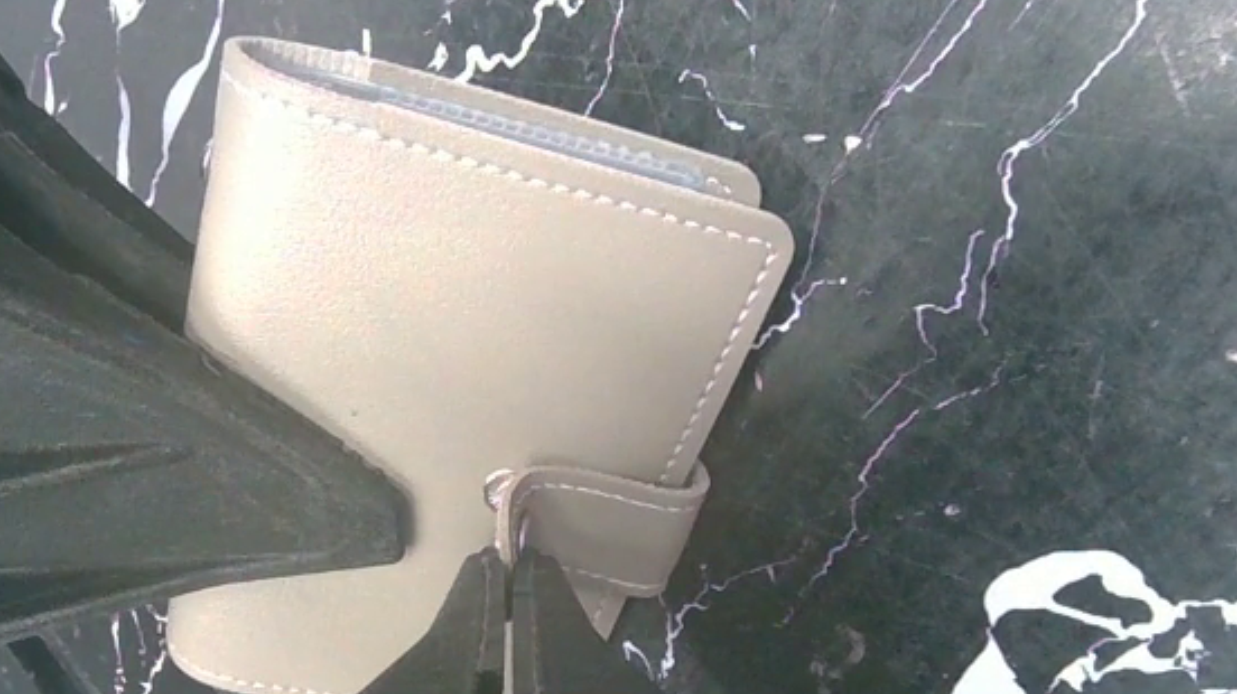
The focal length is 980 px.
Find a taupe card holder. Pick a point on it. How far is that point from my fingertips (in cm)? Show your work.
Where the fingertips would meet: at (513, 576), depth ≈ 14.9 cm
Taupe card holder: at (487, 267), depth ≈ 12.7 cm
Ahead = object depth - fingertip depth = 12.7 - 14.9 = -2.2 cm
Right of the fingertips ≈ -0.3 cm
Down from the fingertips ≈ -4.3 cm
Straight-line distance = √(ahead² + right² + down²) = √((-2.2)² + (-0.3)² + (-4.3)²) = 4.8 cm
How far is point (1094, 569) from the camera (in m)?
0.127
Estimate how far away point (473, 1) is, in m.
0.162
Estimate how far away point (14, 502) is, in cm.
13.5
